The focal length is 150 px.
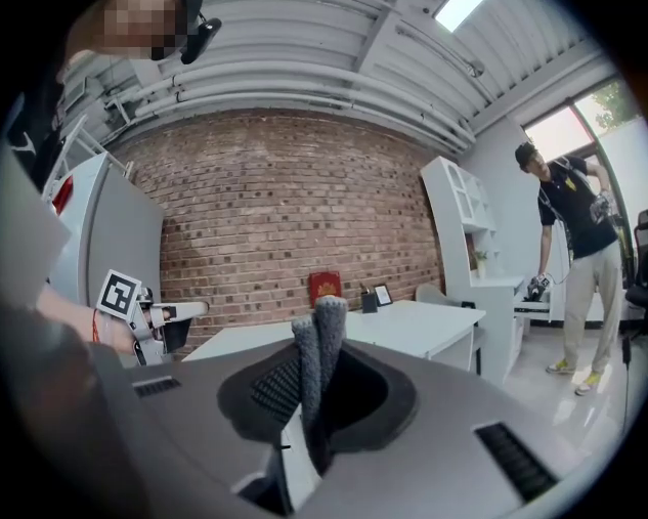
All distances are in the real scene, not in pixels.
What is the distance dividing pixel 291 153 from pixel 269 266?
2.824ft

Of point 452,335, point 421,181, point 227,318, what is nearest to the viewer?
point 452,335

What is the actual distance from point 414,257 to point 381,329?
2.739 feet

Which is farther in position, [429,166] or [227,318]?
[429,166]

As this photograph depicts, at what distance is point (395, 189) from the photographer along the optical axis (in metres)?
1.231

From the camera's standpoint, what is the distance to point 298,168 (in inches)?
40.11

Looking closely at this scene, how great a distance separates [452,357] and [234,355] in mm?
947

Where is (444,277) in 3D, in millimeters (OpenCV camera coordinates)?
(1177, 177, 1270)

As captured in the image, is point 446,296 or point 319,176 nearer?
point 319,176

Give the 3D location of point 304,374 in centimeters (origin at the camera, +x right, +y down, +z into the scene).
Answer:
(-1.3, 7.5, 8.7)

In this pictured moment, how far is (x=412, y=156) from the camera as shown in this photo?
1388 mm

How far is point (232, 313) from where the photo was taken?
2.632ft

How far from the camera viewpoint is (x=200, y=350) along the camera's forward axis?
473 millimetres

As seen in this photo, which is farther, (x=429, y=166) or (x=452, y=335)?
(x=429, y=166)

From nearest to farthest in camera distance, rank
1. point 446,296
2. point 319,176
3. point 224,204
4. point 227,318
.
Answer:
point 227,318 < point 224,204 < point 319,176 < point 446,296

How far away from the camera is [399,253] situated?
114.9 centimetres

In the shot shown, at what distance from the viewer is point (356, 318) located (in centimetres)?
78.3

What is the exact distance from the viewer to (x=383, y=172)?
122.1 centimetres

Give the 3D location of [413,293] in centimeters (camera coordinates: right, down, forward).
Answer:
(72.7, 27.5, 114.0)

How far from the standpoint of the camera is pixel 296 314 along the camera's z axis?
2.941 ft

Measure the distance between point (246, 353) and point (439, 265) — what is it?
165.6 cm

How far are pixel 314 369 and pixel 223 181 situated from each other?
3.912 ft

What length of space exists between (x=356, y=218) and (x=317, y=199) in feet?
1.018
